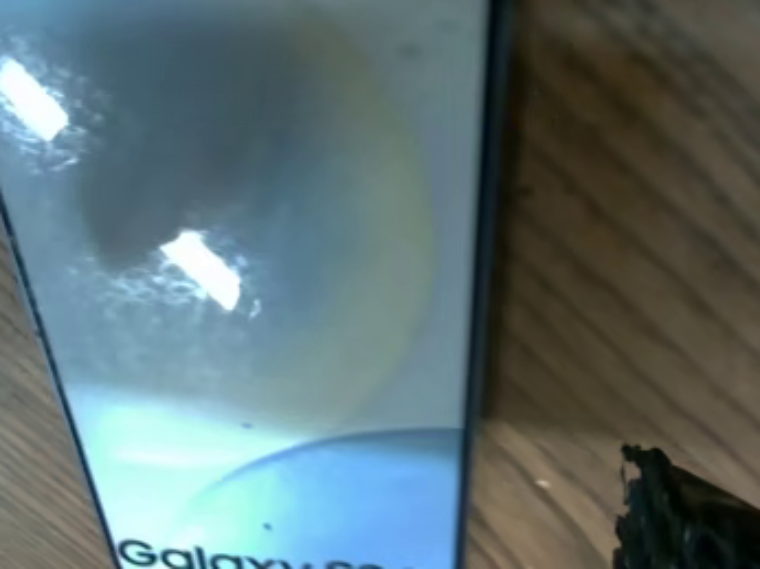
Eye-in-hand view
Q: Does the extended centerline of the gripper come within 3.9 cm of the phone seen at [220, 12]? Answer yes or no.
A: No
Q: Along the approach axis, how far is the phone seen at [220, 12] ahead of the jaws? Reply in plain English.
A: Depth-wise, along the approach, the phone seen at [220, 12] lies in front of the fingers by 2.3 cm.
